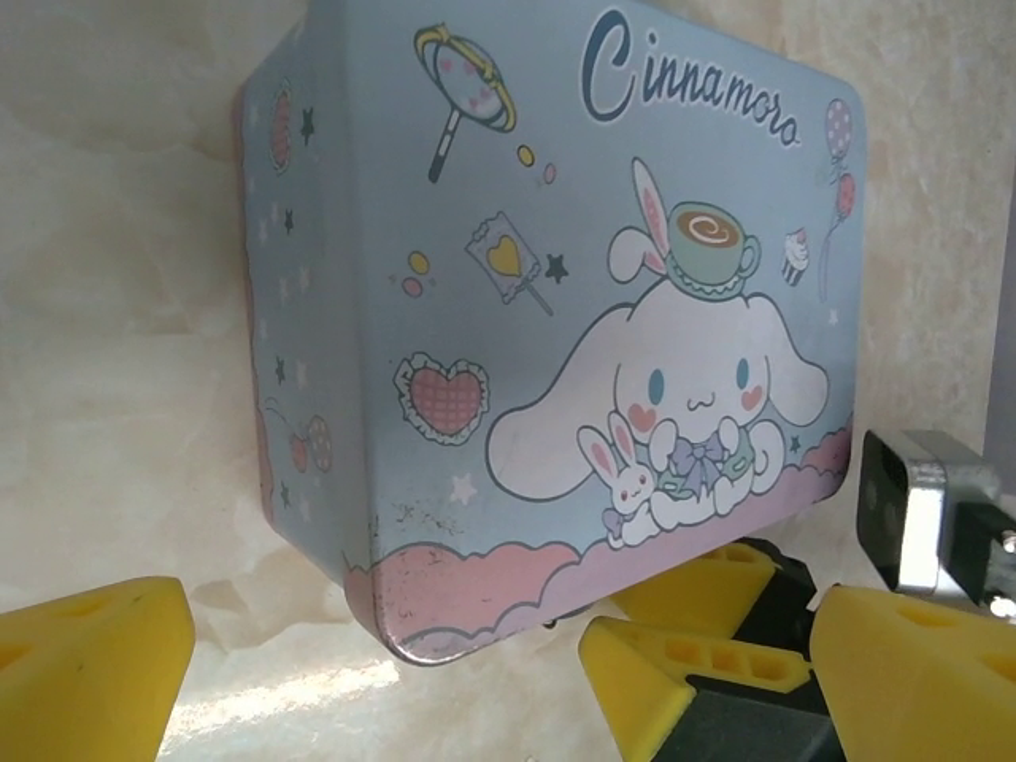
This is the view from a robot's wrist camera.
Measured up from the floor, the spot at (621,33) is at 8 cm.
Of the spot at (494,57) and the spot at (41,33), the spot at (41,33) is lower.
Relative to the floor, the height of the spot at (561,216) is 8 cm.
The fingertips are 10 cm off the floor.
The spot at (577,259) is 8 cm above the floor.
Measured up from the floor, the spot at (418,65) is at 7 cm.
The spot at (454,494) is 7 cm above the floor.
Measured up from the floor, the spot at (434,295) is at 8 cm.
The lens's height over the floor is 17 cm.
